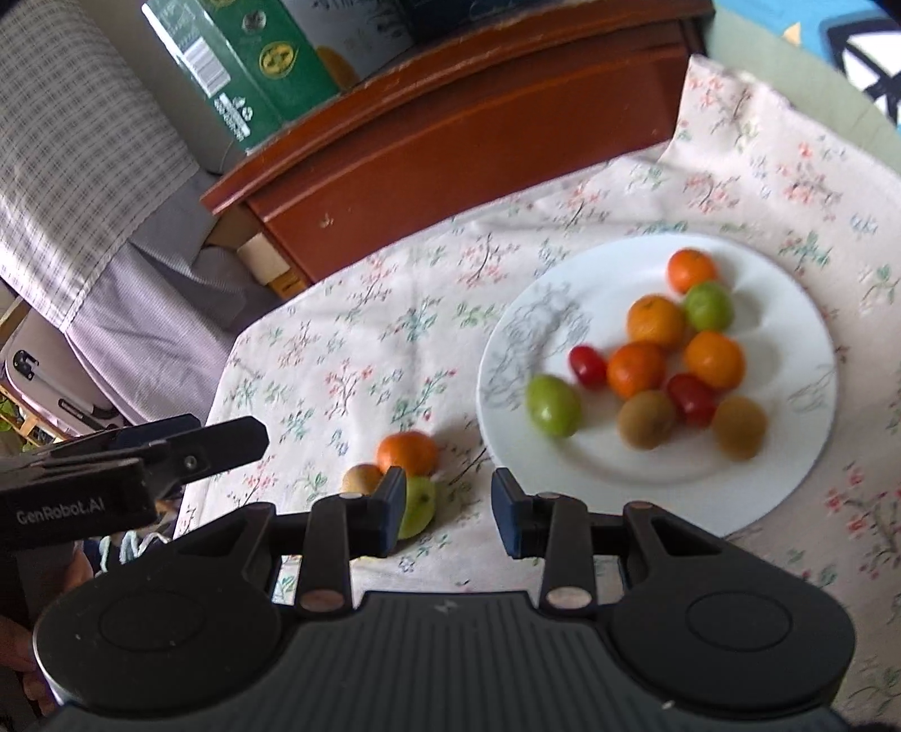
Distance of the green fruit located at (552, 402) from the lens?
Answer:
Roughly 201 millimeters from the viewpoint.
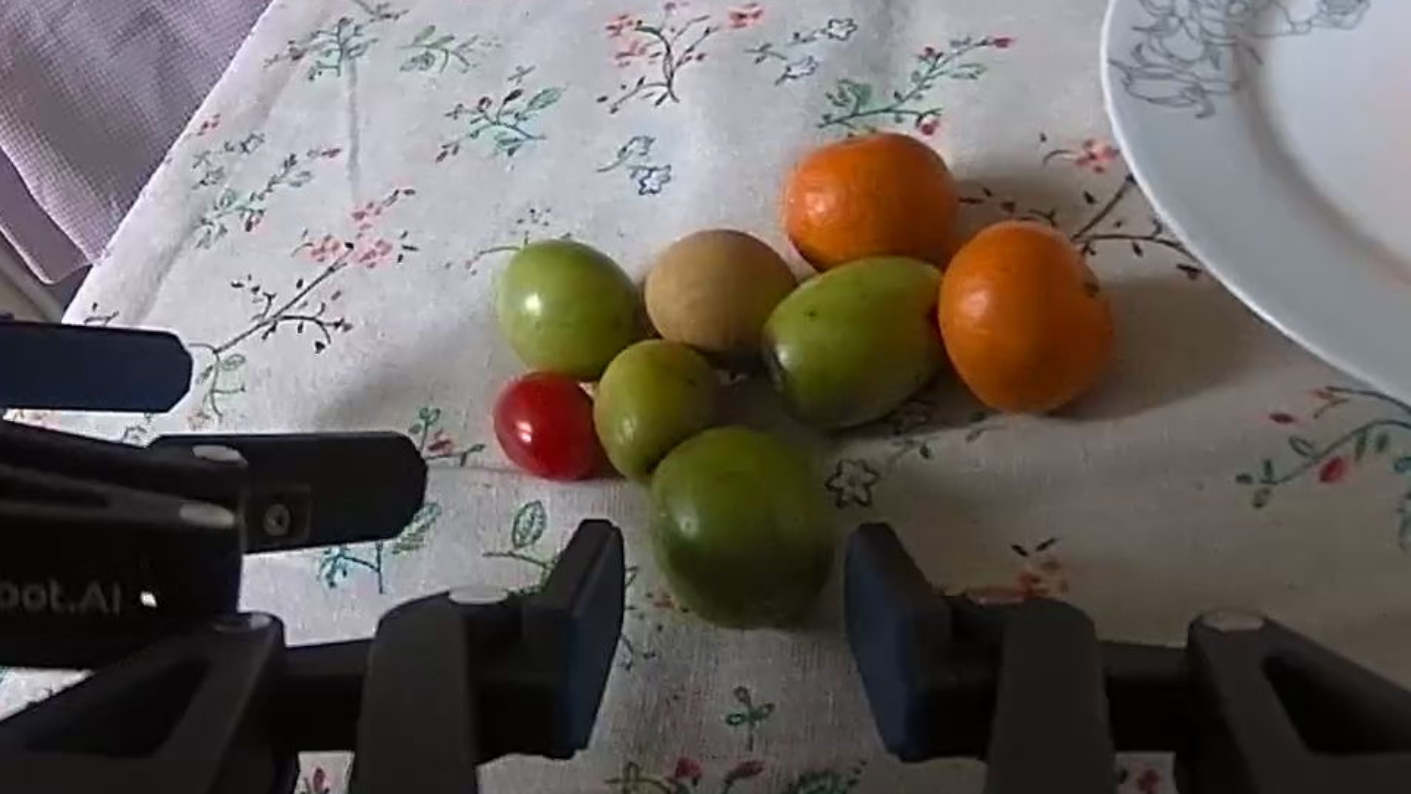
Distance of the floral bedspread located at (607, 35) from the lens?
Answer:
Roughly 323 millimeters from the viewpoint.
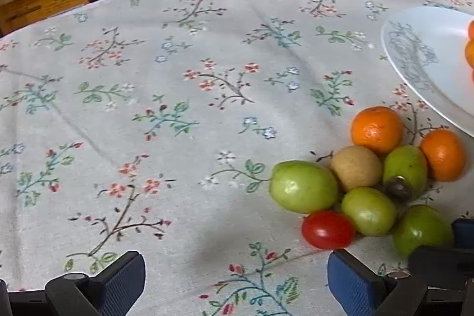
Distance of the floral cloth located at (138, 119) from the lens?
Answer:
Roughly 247 millimeters from the viewpoint.
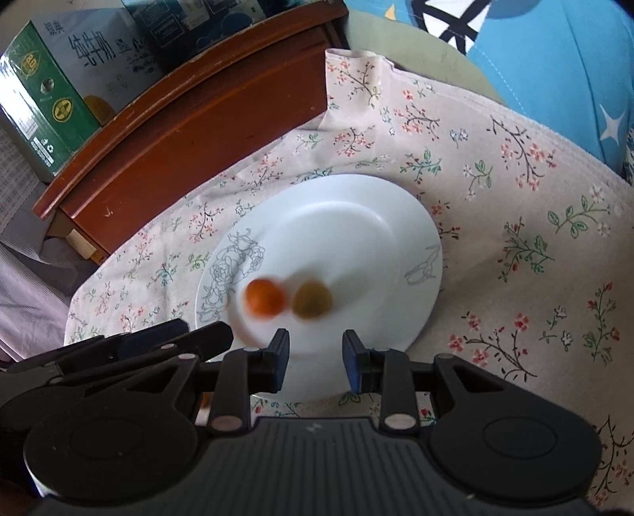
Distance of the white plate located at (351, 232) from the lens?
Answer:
Roughly 240 millimeters from the viewpoint.
